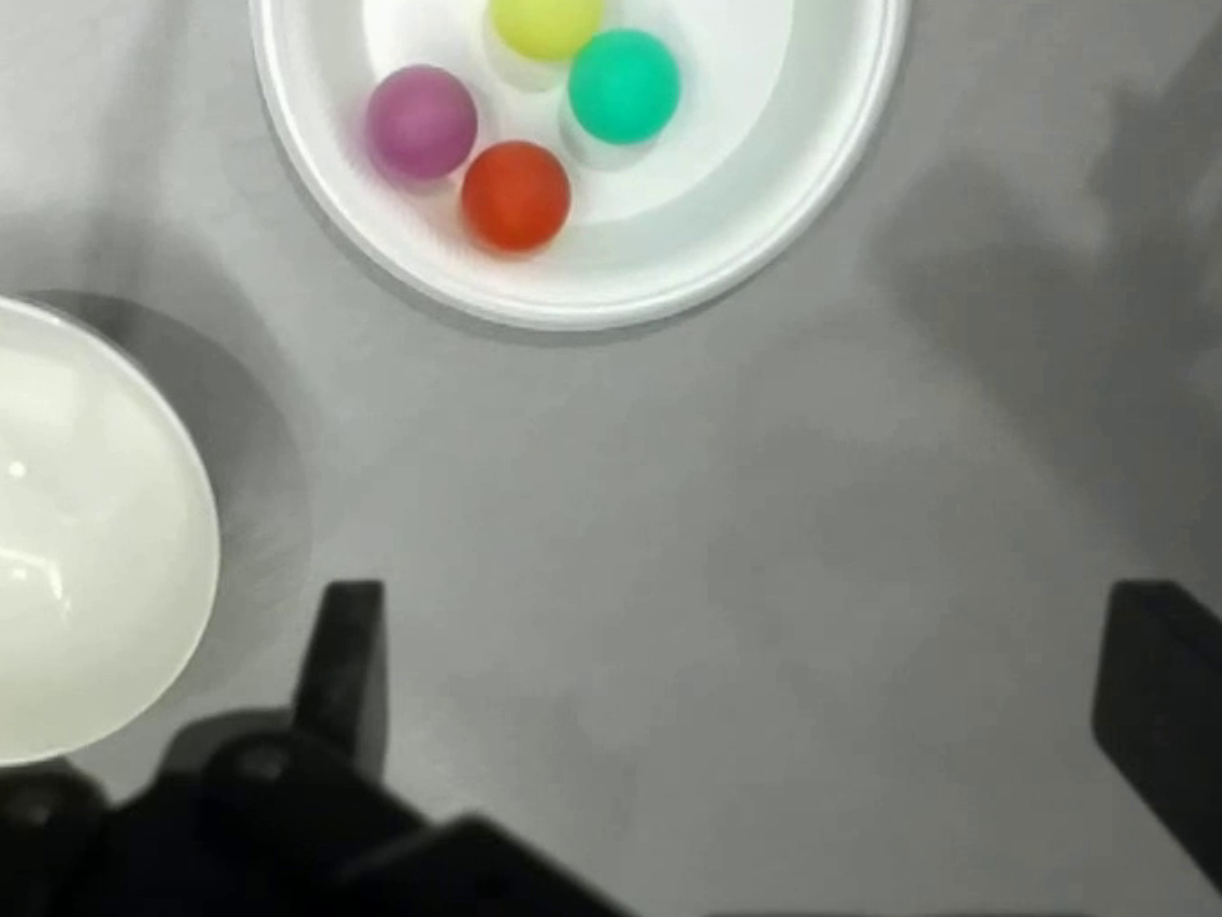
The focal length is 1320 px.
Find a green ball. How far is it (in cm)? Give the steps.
Location: (627, 87)
Opposite edges: (624, 29), (624, 147)
Span in pixels = 147 - 29 = 118 px
Real span ≈ 3.9 cm
Distance = focal length * real span / span in pixels = 1320 * 3.9 / 118 = 43.6 cm
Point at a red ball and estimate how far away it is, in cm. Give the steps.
Location: (513, 197)
Opposite edges: (460, 206), (571, 190)
Span in pixels = sqrt((571 - 460)^2 + (206 - 190)^2) = 112 px
Real span ≈ 3.9 cm
Distance = focal length * real span / span in pixels = 1320 * 3.9 / 112 = 46.0 cm
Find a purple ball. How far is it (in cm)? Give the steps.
Location: (421, 123)
Opposite edges: (419, 65), (419, 185)
Span in pixels = 185 - 65 = 120 px
Real span ≈ 4.0 cm
Distance = focal length * real span / span in pixels = 1320 * 4.0 / 120 = 44.0 cm
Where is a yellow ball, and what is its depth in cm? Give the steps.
Location: (547, 2)
Opposite edges: (488, 2), (603, 2)
Span in pixels = 603 - 488 = 115 px
Real span ≈ 3.9 cm
Distance = focal length * real span / span in pixels = 1320 * 3.9 / 115 = 44.8 cm
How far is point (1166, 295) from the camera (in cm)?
51.9
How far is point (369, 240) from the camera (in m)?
0.48
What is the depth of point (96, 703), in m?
0.48
